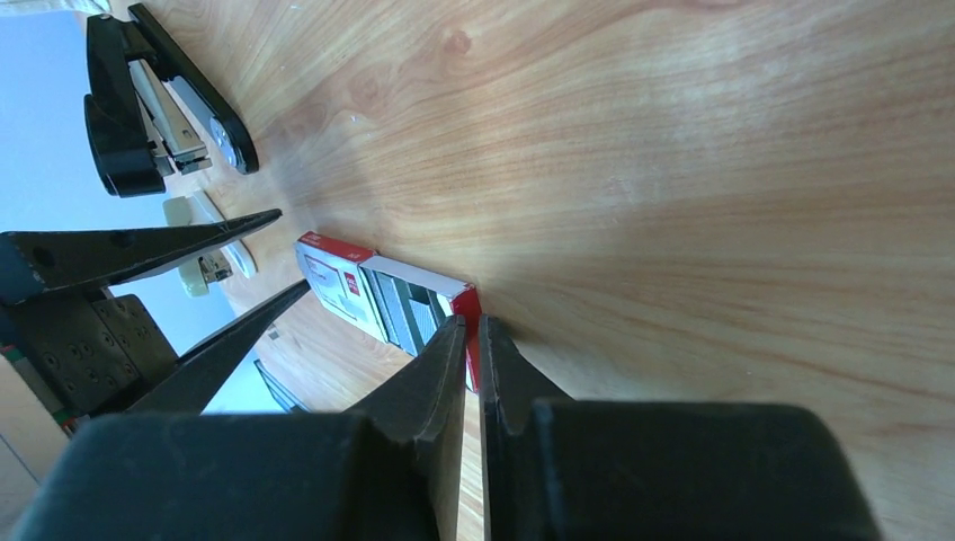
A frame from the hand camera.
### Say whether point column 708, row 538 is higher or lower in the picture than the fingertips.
lower

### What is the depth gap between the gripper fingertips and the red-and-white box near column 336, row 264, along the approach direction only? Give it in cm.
about 5.1 cm

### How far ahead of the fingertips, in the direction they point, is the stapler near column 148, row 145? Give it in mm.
about 119 mm

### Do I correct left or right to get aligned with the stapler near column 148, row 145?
left

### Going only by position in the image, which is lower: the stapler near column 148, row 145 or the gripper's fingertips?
the gripper's fingertips

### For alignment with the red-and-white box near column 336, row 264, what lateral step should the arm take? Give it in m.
0.052 m to the left

